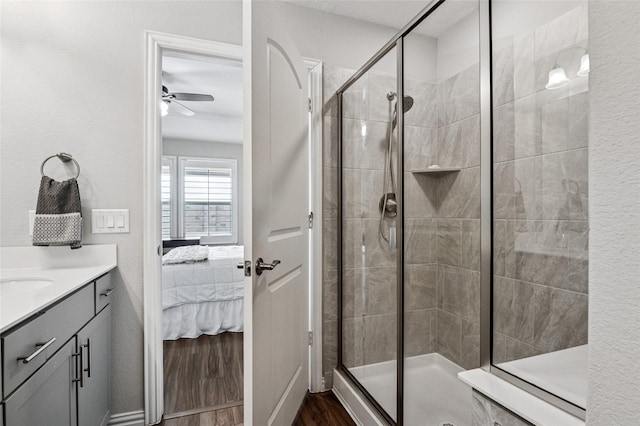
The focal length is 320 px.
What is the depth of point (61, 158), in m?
1.625
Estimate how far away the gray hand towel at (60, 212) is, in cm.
154.4
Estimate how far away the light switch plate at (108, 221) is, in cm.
170.5
